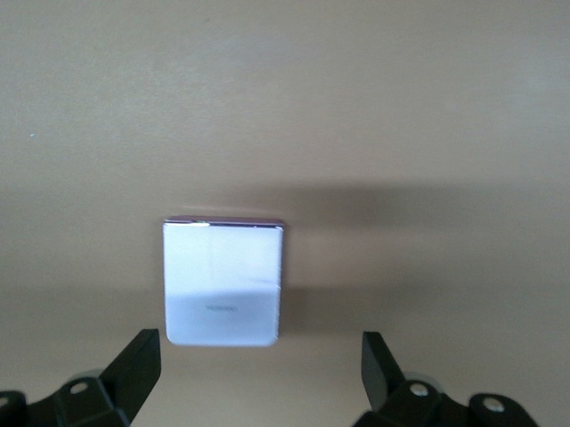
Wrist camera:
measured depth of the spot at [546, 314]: 252 mm
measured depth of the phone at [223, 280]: 228 mm
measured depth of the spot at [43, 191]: 227 mm
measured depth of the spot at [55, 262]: 238 mm
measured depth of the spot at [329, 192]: 231 mm
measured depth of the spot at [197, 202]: 232 mm
